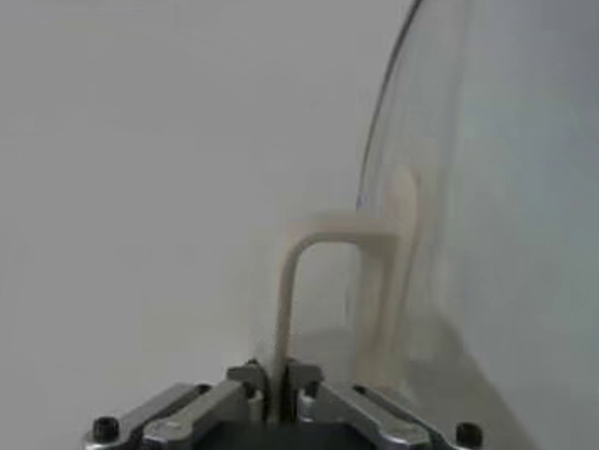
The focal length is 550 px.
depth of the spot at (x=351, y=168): 57.5 cm
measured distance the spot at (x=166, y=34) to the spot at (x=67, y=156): 15.0 cm
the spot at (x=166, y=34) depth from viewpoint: 50.4 cm
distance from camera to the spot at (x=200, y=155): 54.6 cm
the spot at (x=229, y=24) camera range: 50.8 cm
